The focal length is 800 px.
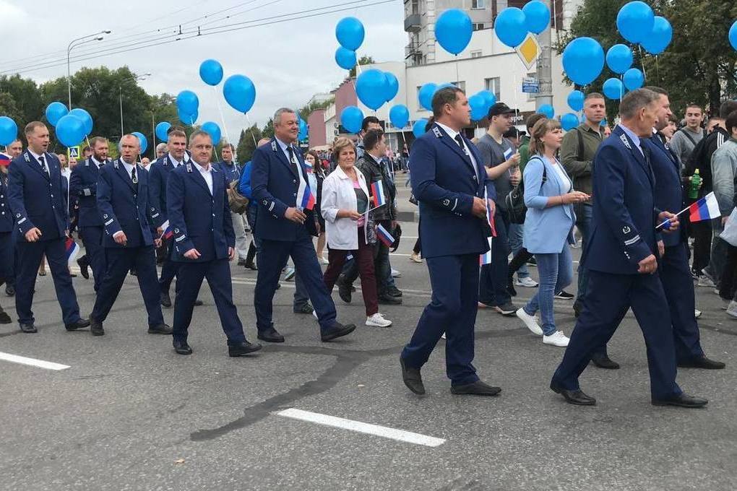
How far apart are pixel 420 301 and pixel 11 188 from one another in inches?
166

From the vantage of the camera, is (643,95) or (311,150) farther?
(311,150)

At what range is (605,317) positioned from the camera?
4.61 meters

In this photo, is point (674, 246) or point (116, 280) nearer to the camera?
point (674, 246)

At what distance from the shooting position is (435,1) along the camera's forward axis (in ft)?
203

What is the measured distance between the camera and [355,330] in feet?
23.4

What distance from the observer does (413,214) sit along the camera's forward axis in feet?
64.4

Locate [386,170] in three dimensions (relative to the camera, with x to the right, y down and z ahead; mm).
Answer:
(187, -790, 8453)

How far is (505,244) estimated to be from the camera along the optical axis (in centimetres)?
763

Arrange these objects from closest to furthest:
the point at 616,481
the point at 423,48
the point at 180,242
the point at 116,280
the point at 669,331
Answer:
the point at 616,481
the point at 669,331
the point at 180,242
the point at 116,280
the point at 423,48

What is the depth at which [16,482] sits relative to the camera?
3873mm

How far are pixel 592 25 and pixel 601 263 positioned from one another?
40616 millimetres

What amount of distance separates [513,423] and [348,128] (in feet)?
46.6

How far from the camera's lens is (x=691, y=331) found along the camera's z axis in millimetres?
5465

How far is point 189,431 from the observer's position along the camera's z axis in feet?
14.8

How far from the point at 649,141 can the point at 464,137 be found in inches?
44.4

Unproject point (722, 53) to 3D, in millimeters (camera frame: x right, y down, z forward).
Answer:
(12075, -6536, 27250)

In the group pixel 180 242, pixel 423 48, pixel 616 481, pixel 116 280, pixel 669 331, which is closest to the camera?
pixel 616 481

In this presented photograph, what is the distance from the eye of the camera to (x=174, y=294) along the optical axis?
32.3ft

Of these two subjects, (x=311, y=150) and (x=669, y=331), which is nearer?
(x=669, y=331)

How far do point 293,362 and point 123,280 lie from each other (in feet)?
7.28

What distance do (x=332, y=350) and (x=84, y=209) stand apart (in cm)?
396

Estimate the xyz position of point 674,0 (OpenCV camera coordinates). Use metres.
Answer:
(11.45, -9.18, 29.92)
